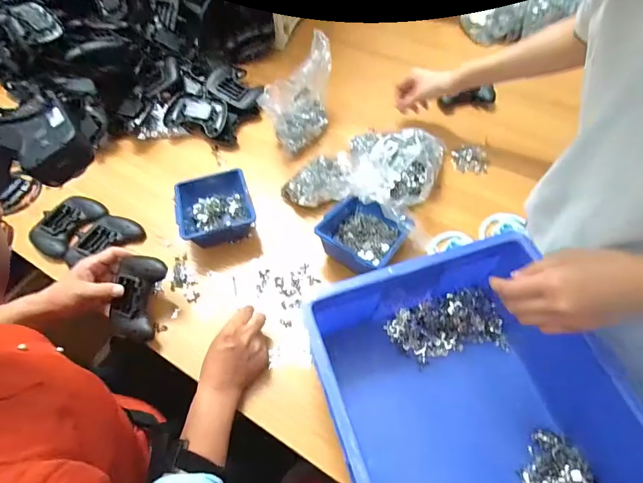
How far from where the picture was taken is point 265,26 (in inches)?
36.42

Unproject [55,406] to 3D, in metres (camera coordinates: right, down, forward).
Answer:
(-0.260, 0.160, 0.376)

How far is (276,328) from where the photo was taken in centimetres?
59.1

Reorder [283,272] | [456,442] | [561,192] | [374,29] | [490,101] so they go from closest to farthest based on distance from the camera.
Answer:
[561,192] < [456,442] < [283,272] < [490,101] < [374,29]

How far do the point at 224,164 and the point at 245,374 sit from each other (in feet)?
1.442

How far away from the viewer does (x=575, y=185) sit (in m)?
0.440

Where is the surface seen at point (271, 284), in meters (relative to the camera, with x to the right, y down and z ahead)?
(-0.082, 0.070, 0.628)

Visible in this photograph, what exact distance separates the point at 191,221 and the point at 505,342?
21.64 inches

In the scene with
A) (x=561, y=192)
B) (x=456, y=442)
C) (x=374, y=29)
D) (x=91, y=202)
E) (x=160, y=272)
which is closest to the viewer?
(x=561, y=192)

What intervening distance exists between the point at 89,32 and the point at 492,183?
0.938 metres

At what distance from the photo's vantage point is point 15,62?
0.919 meters

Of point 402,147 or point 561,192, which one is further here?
point 402,147

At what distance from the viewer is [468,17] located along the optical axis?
974 mm

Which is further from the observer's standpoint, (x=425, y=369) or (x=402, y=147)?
(x=402, y=147)

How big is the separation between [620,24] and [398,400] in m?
0.504

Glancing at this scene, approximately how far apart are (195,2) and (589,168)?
35.01 inches

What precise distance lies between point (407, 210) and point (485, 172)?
0.215m

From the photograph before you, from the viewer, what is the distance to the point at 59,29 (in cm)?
89.2

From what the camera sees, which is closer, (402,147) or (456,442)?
(456,442)

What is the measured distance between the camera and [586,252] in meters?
0.373

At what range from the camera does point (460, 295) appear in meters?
0.590

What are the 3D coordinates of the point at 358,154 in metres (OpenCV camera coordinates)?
(0.069, -0.162, 0.714)

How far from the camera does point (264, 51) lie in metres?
0.953
